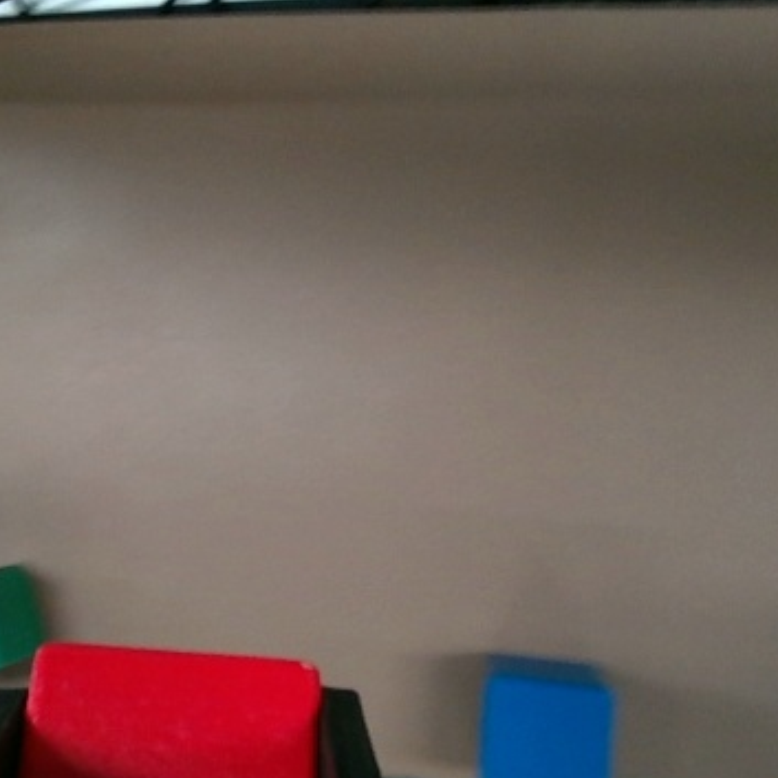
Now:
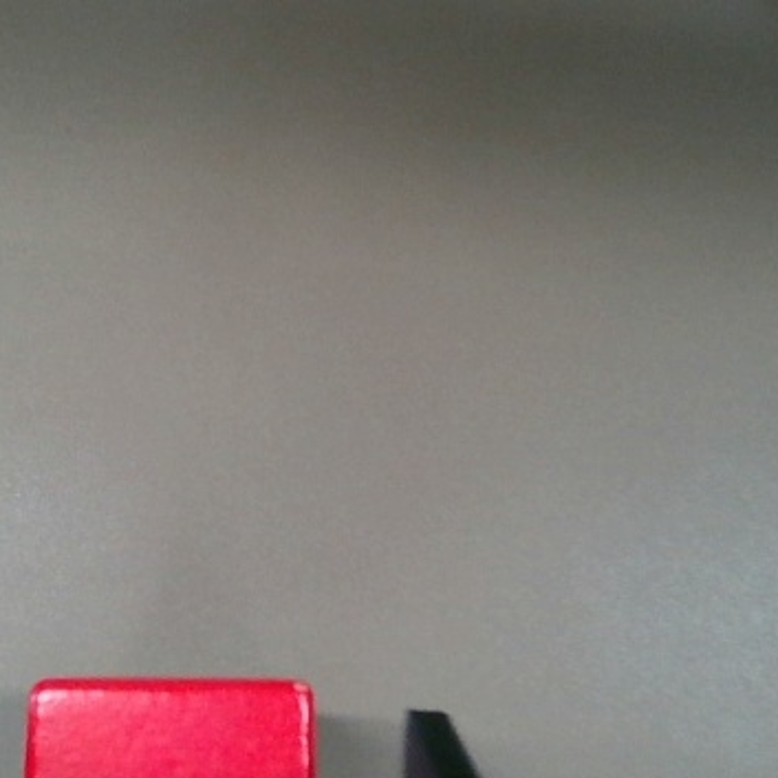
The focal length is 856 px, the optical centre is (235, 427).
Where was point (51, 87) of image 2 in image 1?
[414, 229]
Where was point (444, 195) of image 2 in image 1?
[724, 301]
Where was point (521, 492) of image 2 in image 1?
[774, 533]
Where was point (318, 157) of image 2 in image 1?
[621, 275]
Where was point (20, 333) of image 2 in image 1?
[410, 421]
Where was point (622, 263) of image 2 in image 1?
out of view
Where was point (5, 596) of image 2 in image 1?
[415, 593]
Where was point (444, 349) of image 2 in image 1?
[719, 427]
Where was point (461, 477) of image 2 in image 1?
[728, 521]
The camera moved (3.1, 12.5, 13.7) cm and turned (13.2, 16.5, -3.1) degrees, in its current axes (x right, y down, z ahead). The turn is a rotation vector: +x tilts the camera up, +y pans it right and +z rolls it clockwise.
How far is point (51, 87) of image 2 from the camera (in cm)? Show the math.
In image 1: (414, 229)
Lens distortion: small
Without the rotation = (414, 229) rotated by (-13.2, -16.5, 3.1) degrees = (167, 436)
Disparity in y = 436 − 87 = 349 px
Pixels from centre = 436 − 427 = 9 px
Depth = (focal length × move down − pixels from centre × move ahead) / disparity = (856 × 12.5 − 9 × 13.7) / 349 = (10700 − 123.3) / 349 = 10576.7 / 349 = 30.3 cm
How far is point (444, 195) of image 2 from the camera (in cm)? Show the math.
In image 1: (724, 301)
Lens distortion: small
Without the rotation = (724, 301) rotated by (-13.2, -16.5, 3.1) degrees = (435, 521)
Disparity in y = 521 − 195 = 326 px
Pixels from centre = 521 − 427 = 94 px
Depth = (focal length × move down − pixels from centre × move ahead) / disparity = (856 × 12.5 − 94 × 13.7) / 326 = (10700 − 1287.8) / 326 = 9412.2 / 326 = 28.9 cm
